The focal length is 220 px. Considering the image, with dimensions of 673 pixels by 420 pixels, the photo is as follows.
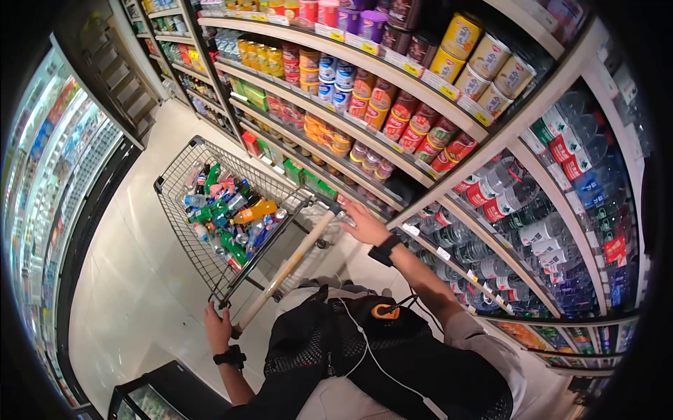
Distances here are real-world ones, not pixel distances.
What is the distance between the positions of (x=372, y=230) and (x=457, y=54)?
45.8 centimetres

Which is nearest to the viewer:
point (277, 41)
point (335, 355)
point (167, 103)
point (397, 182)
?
point (335, 355)

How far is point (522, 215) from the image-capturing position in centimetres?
51.1

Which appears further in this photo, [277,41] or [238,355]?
[277,41]

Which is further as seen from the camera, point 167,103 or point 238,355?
point 167,103

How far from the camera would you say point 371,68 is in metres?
0.440

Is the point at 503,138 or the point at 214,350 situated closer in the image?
the point at 503,138

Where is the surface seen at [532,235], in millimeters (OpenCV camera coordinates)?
(699, 102, 488)

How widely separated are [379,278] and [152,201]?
1888 millimetres

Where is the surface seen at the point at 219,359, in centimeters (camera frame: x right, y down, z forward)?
(-25.9, 36.3, 36.2)

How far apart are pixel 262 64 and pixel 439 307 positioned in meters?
0.979

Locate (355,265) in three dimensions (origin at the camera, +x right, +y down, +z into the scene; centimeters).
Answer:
(17.7, 41.3, 145.3)

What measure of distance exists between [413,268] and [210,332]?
1.669 feet

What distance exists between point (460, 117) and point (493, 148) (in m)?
0.105

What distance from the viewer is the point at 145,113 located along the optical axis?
62.45 inches

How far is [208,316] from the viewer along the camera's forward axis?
444 mm

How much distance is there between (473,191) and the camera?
586 mm

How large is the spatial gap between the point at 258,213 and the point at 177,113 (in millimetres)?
1668

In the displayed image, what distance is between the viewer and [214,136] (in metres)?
1.684

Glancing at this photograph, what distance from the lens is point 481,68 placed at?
0.282 m

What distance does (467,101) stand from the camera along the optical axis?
0.370 m

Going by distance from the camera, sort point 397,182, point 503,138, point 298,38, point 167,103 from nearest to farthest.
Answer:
point 503,138, point 298,38, point 397,182, point 167,103

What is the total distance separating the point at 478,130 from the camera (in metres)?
0.378
